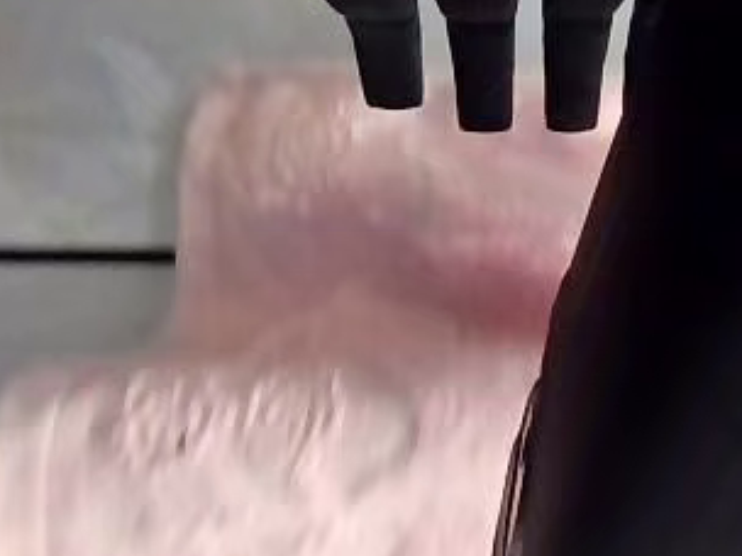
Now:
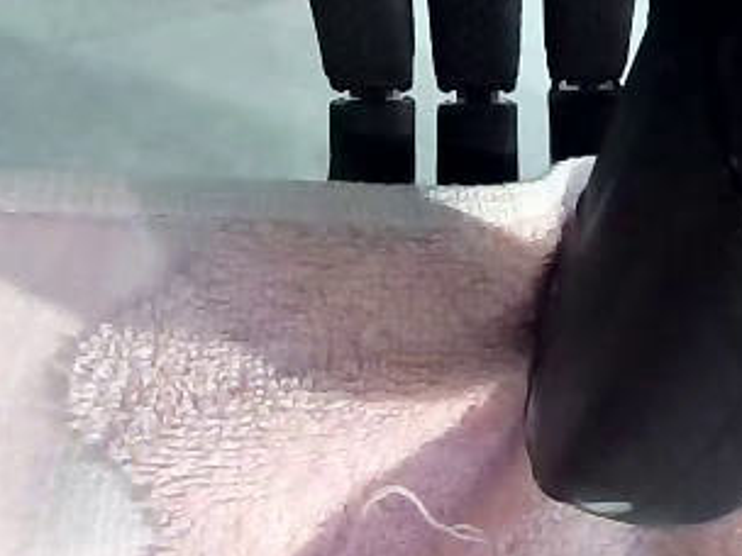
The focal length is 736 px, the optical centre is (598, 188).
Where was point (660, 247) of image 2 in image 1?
on the gripper
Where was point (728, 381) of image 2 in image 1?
on the gripper
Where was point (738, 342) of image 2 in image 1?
on the gripper
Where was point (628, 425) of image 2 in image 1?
on the gripper
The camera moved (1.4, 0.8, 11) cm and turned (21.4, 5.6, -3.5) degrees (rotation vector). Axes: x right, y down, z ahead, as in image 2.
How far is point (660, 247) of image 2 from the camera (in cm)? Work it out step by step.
Same point in image 1: it moves with the camera, so can't triangulate
Estimated depth ~ 6.5 cm
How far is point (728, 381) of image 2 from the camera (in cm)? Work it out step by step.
Same point in image 1: it moves with the camera, so can't triangulate
Estimated depth ~ 6.7 cm
